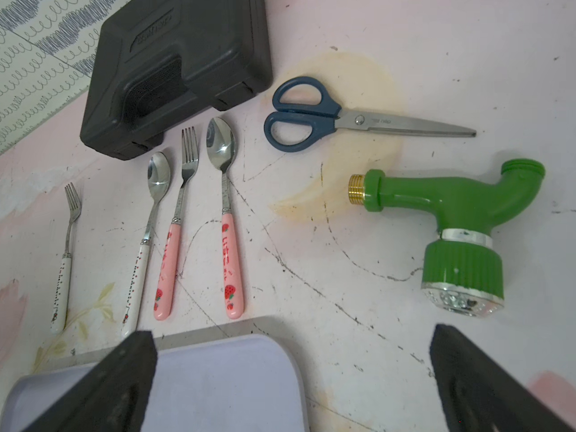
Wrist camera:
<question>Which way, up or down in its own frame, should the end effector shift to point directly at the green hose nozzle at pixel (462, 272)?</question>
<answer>down</answer>
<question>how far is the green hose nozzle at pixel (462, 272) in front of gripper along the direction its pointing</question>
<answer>5.2 centimetres</answer>
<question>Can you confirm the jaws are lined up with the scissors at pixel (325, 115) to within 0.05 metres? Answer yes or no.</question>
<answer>yes</answer>
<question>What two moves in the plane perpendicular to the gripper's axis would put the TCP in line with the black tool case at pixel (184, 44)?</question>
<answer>10.5 centimetres left, 6.2 centimetres up</answer>
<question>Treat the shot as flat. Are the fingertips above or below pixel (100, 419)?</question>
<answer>above</answer>
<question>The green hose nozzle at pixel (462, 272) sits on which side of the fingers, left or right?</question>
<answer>right</answer>
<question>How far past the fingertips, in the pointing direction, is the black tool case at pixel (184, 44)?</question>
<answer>25.1 centimetres</answer>
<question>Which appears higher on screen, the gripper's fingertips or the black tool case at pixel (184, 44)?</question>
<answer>the black tool case at pixel (184, 44)</answer>
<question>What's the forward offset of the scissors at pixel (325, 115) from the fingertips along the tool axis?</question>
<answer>18.8 centimetres</answer>
